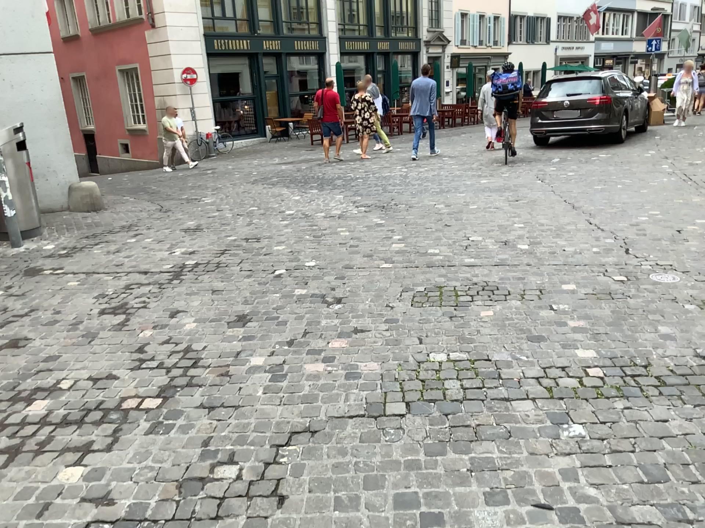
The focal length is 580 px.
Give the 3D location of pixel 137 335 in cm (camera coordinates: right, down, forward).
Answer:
(-133, 45, 373)

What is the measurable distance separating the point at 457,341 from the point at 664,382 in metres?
1.04

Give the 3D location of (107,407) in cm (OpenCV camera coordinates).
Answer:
(-119, 71, 290)

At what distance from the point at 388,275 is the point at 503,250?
1.12 meters

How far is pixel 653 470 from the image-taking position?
2152 mm

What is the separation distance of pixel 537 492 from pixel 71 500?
1757 mm

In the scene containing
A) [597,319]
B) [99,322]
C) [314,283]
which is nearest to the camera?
[597,319]

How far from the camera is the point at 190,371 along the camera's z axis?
321 centimetres

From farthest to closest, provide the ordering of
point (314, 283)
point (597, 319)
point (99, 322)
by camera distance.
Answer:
point (314, 283)
point (99, 322)
point (597, 319)

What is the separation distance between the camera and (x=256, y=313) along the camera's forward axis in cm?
394

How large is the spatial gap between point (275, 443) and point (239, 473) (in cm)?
23

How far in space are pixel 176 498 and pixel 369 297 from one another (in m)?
2.13

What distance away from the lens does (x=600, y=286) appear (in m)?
3.98

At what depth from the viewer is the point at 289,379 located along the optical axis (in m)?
3.03

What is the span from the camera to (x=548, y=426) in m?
2.46

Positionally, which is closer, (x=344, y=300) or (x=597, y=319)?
(x=597, y=319)

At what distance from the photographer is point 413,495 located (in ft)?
6.95

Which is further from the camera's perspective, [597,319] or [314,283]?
[314,283]

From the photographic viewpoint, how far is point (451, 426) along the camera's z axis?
2523mm

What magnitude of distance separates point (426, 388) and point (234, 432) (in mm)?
935

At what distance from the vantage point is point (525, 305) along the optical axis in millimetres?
3734

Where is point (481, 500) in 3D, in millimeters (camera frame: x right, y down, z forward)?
(477, 834, 2061)
